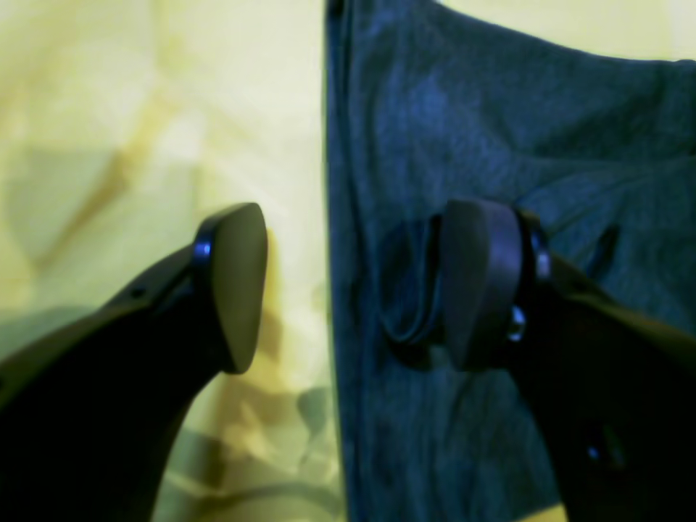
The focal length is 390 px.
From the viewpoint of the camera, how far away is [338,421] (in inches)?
4.40

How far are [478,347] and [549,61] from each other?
0.415ft

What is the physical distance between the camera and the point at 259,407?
4.26 inches

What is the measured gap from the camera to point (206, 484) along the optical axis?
0.342 feet

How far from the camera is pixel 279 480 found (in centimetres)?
10.8

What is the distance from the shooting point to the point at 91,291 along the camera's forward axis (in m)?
0.10

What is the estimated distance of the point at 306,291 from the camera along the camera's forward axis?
11.5 cm

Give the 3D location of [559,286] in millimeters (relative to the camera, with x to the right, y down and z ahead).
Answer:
(41, 5, 76)

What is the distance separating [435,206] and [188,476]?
0.337ft

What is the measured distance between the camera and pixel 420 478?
117mm

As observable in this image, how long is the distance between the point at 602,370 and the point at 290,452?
0.267ft

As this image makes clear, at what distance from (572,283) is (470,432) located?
0.227 feet

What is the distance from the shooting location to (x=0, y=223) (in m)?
0.10

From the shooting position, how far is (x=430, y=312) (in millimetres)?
112

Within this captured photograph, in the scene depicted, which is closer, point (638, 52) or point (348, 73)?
point (348, 73)

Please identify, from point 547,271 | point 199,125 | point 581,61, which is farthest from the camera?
point 581,61

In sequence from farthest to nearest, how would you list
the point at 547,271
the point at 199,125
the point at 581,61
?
the point at 581,61 → the point at 199,125 → the point at 547,271

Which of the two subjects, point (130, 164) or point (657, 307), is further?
point (657, 307)

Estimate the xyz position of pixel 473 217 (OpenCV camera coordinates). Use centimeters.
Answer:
(2.8, -1.0, 8.9)

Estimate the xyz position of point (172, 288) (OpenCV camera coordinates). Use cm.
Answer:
(-3.4, 0.6, 7.9)

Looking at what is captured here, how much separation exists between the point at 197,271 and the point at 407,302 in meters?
0.06

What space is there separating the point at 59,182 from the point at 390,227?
0.280 feet
